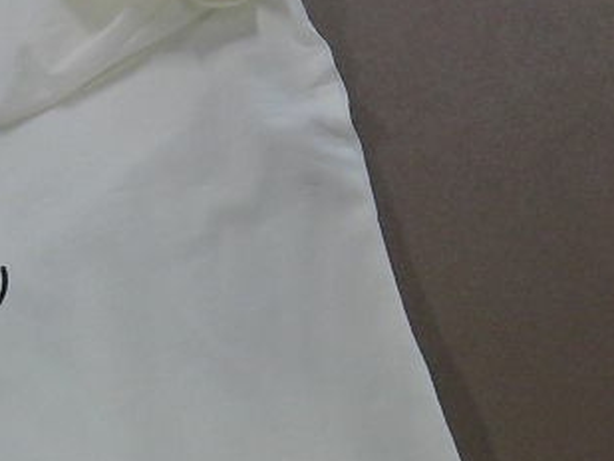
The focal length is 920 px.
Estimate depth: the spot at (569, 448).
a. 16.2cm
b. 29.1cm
b. 29.1cm
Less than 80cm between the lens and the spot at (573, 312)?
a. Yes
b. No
a. Yes
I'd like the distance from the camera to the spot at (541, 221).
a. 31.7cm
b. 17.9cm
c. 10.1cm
a. 31.7cm
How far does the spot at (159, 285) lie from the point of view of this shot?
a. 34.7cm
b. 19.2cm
a. 34.7cm
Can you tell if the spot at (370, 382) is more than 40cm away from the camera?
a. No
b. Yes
a. No
